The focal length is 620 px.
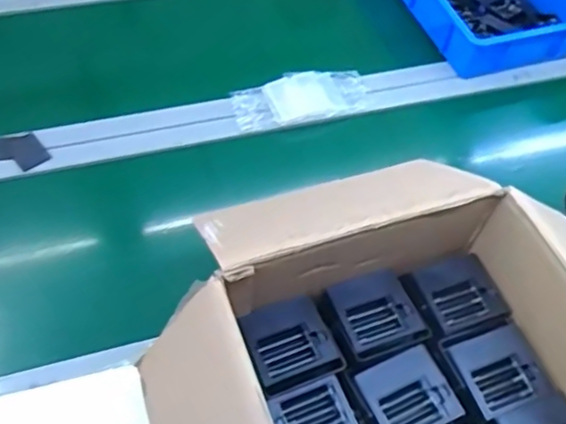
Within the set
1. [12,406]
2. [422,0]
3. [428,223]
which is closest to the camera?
[428,223]

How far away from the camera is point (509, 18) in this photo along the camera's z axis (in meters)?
1.14

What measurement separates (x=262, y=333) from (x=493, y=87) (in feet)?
2.28

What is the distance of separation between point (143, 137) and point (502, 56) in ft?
2.04

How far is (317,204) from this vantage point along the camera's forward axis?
0.69 meters

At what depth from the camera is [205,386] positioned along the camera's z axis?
0.57m

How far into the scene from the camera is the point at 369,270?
695 mm

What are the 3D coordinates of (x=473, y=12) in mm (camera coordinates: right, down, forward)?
(356, -374, 1157)

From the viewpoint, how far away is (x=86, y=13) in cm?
119.1

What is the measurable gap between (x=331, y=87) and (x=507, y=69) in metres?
0.33

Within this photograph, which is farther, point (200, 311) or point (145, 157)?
point (145, 157)

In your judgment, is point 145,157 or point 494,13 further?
point 494,13

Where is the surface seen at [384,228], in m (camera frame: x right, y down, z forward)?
(0.102, 0.017, 0.619)

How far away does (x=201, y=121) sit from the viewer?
1.01 meters

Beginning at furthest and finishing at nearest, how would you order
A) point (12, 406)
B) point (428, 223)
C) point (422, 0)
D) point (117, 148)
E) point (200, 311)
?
point (422, 0)
point (117, 148)
point (12, 406)
point (428, 223)
point (200, 311)

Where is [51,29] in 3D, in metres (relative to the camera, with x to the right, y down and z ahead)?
(-0.435, -0.343, 1.166)

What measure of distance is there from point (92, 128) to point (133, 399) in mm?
460

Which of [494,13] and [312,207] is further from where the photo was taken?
[494,13]

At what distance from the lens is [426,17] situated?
44.44 inches

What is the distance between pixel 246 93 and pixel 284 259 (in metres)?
0.51

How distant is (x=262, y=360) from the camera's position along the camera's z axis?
25.18 inches

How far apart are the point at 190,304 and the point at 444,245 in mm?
309

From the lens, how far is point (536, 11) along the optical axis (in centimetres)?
117.6
